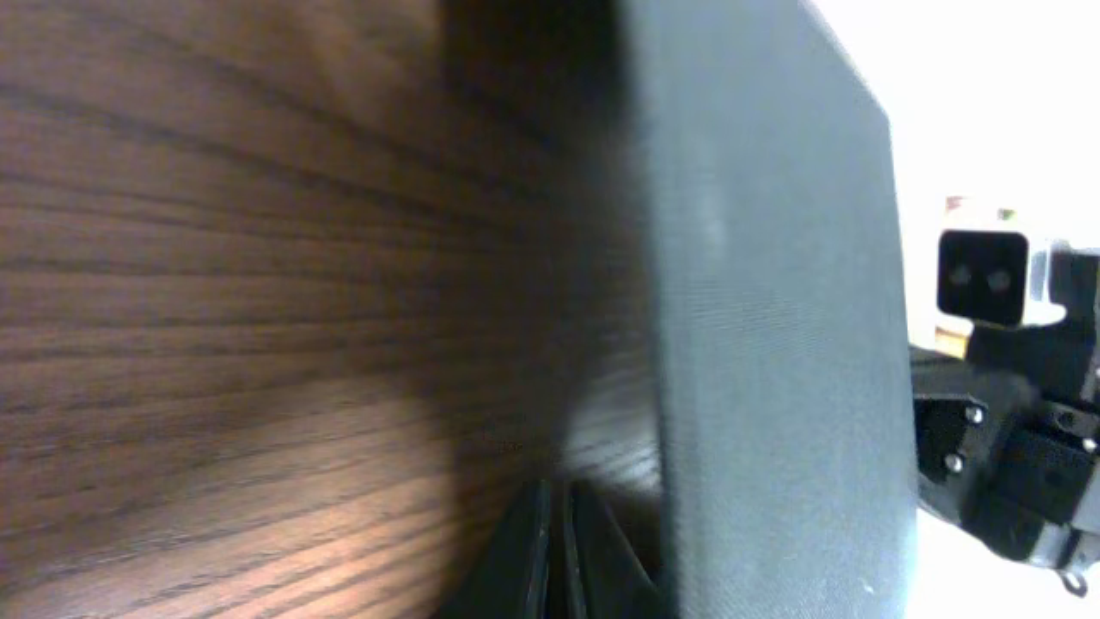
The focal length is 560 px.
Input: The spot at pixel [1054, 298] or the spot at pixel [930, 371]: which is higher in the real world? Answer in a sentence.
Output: It's the spot at pixel [1054, 298].
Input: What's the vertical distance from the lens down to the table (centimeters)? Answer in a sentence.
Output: The camera is at 9.9 cm.
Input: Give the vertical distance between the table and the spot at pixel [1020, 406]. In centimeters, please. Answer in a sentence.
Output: It's 10.8 cm up.
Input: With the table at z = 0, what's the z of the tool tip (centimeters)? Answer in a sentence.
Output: I'd estimate 4.1 cm.
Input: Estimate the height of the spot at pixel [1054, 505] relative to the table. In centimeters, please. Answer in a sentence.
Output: Its height is 12.0 cm.
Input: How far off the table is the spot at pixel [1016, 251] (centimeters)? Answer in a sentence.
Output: It's 10.3 cm up.
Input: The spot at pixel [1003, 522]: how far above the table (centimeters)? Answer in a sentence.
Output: It's 10.6 cm up.
